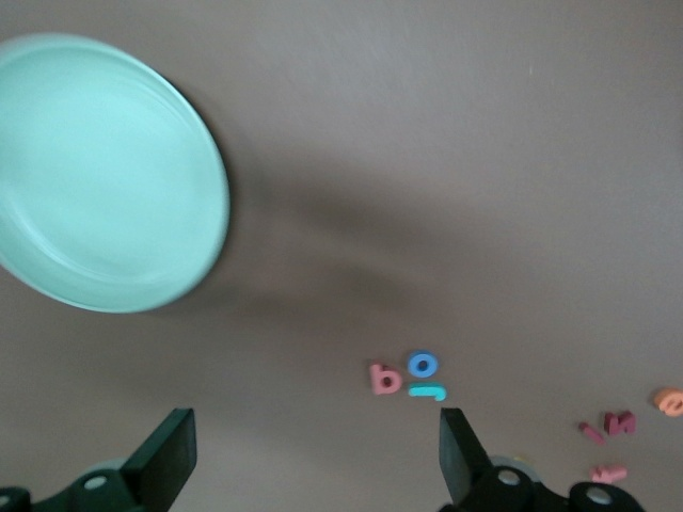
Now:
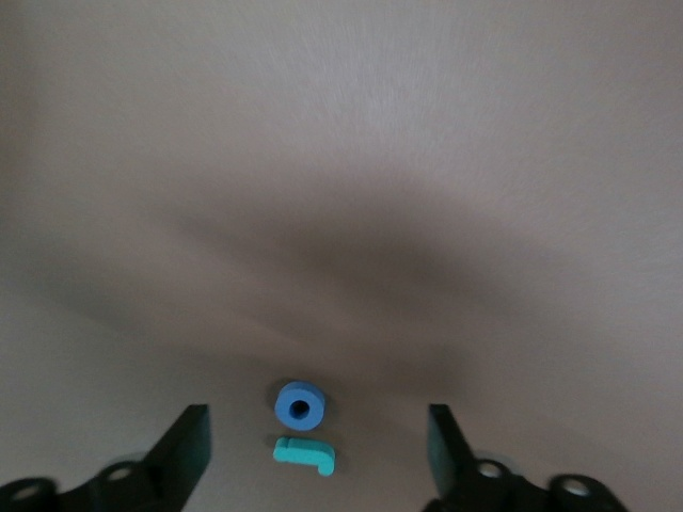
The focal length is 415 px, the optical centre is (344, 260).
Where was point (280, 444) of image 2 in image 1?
[412, 386]
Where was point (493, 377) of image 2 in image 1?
[530, 332]
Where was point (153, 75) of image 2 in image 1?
[333, 195]
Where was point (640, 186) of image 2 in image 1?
[600, 221]
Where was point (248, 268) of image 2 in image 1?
[389, 290]
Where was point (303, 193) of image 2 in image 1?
[419, 247]
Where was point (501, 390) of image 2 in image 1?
[535, 339]
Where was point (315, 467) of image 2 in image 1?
[433, 397]
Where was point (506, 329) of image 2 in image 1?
[535, 305]
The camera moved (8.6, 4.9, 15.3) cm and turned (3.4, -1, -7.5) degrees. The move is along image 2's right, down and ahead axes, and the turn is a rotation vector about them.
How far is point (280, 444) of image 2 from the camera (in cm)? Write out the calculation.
Match in image 1: (412, 386)
Lens distortion: small
With the camera's turn undone = (412, 386) rotated by (-3.4, 1, 7.5) degrees = (402, 422)
Parallax in x = 402 - 280 = 122 px
Pixels from centre = 402 - 344 = 58 px
Depth = (focal length · move right - pixels from centre · move ahead) / parallax = (415 · 8.6 - 58 · 15.3) / 122 = (3569 - 887.4) / 122 = 2681.6 / 122 = 22.0 cm
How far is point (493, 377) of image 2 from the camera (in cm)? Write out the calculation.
Match in image 1: (530, 332)
Lens distortion: small
With the camera's turn undone = (530, 332) rotated by (-3.4, 1, 7.5) degrees = (529, 383)
Parallax in x = 529 - 493 = 36 px
Pixels from centre = 529 - 344 = 185 px
Depth = (focal length · move right - pixels from centre · move ahead) / parallax = (415 · 8.6 - 185 · 15.3) / 36 = (3569 - 2830.5) / 36 = 738.5 / 36 = 20.5 cm
